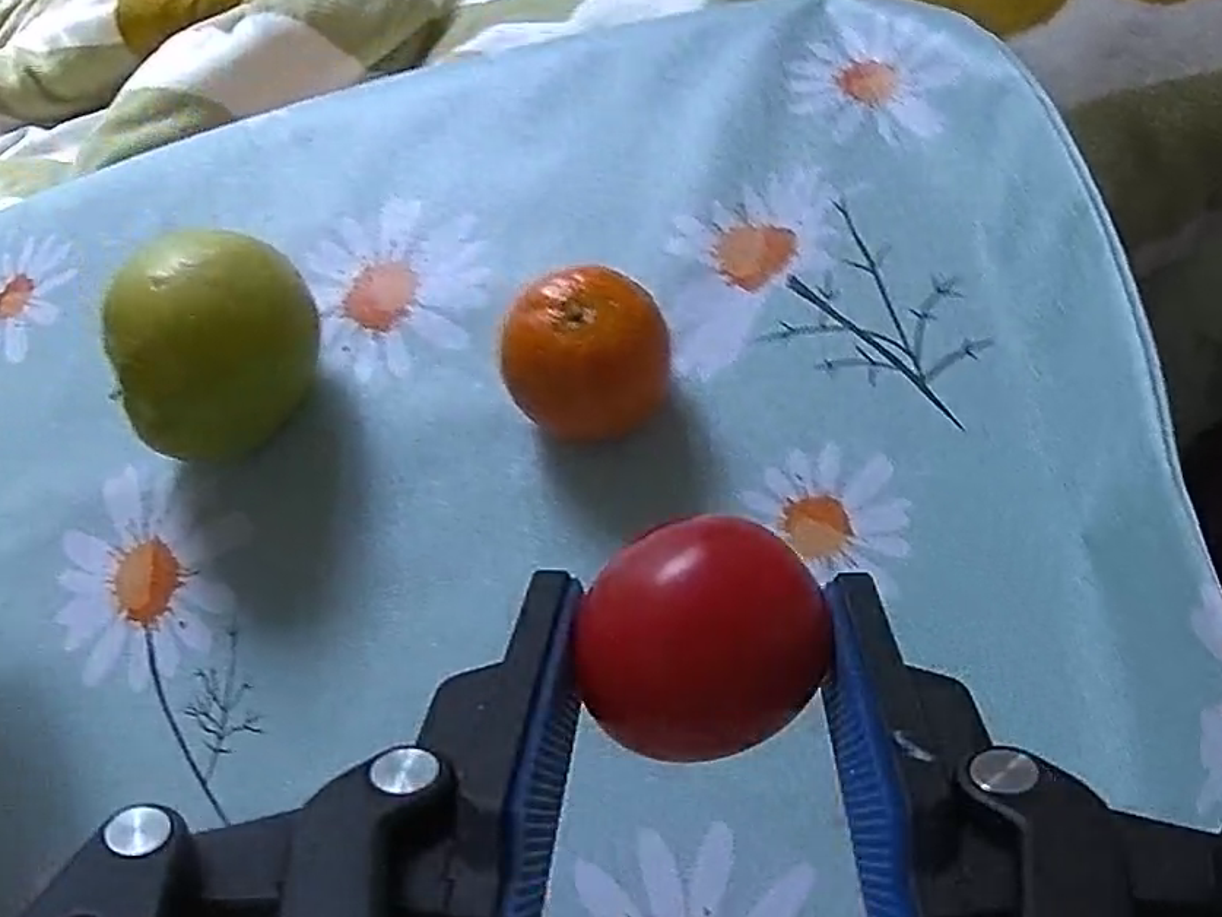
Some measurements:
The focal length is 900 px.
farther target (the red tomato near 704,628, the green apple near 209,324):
The green apple.
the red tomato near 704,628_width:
1.2 inches.
